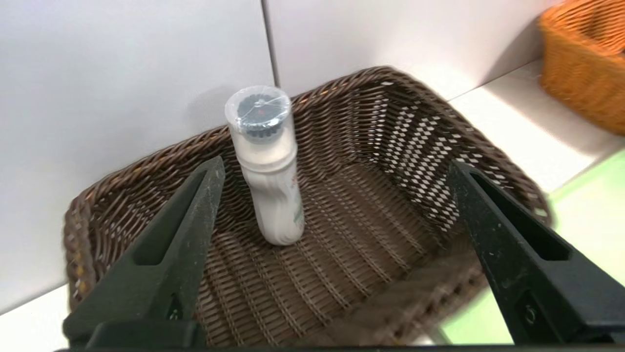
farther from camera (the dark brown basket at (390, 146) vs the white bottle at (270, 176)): The dark brown basket
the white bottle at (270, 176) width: 1.5 inches
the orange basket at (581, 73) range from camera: 14.0 inches
